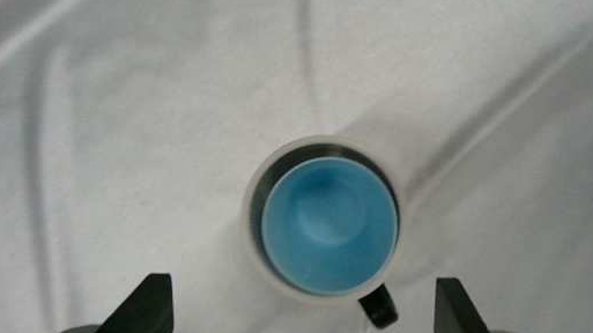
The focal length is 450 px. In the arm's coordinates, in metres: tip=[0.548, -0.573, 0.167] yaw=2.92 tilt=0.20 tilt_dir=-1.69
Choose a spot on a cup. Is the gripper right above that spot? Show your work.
Cup: at (330, 229)
Going straight down, the gripper lands at: (319, 253)
Gap right in the picture ≈ 0.006 m
Gap up in the picture ≈ 0.014 m
Picture right, in the arm's axes = (cos(yaw), sin(yaw)) = (cos(2.92), sin(2.92)) = (-0.976, 0.220)
Picture up, in the arm's axes = (-sin(yaw), cos(yaw)) = (-0.220, -0.976)
Move = gap right × picture right + gap up × picture up = 0.006 × (-0.976, 0.220) + 0.014 × (-0.220, -0.976) = (-0.009, -0.012) m
Target = tip + move = (0.548, -0.573) + (-0.009, -0.012) = (0.539, -0.585) m
Distance to move = √((-0.009)² + (-0.012)²) = 0.015 m
Lined up (within 0.02 m)? 0.015 < 0.02, so yes
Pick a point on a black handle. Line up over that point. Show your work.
Black handle: at (378, 310)
Going straight down, the gripper lands at: (319, 253)
Gap right in the picture ≈ 0.033 m
Gap up in the picture ≈ -0.035 m
Picture right, in the arm's axes = (cos(yaw), sin(yaw)) = (cos(2.92), sin(2.92)) = (-0.976, 0.220)
Picture up, in the arm's axes = (-sin(yaw), cos(yaw)) = (-0.220, -0.976)
Move = gap right × picture right + gap up × picture up = 0.033 × (-0.976, 0.220) + (-0.035) × (-0.220, -0.976) = (-0.025, 0.041) m
Target = tip + move = (0.548, -0.573) + (-0.025, 0.041) = (0.523, -0.532) m
Distance to move = √((-0.025)² + 0.041²) = 0.048 m
Lined up already (within 0.02 m)? 0.048 ≥ 0.02, so no
